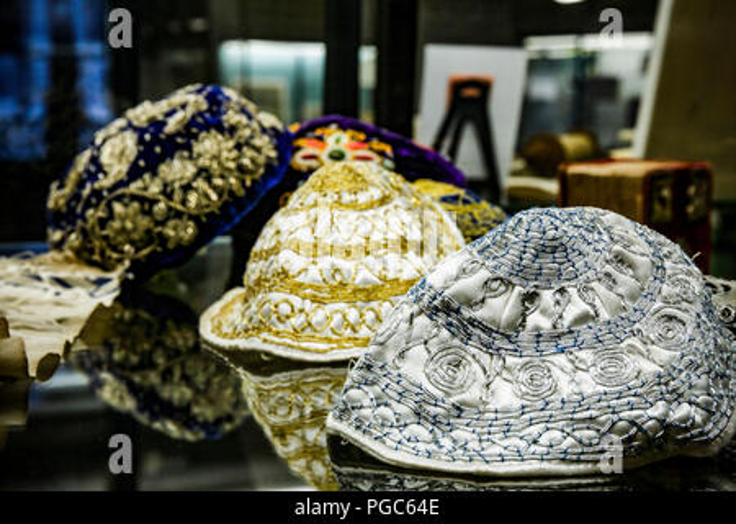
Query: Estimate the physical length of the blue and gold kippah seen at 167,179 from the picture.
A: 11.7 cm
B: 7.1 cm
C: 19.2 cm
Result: C
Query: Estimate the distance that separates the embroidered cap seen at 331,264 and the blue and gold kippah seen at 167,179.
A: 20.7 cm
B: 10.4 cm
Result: A
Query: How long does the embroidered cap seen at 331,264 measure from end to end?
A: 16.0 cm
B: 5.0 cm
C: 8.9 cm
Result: A
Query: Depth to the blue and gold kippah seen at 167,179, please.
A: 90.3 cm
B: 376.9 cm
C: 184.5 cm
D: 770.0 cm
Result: A
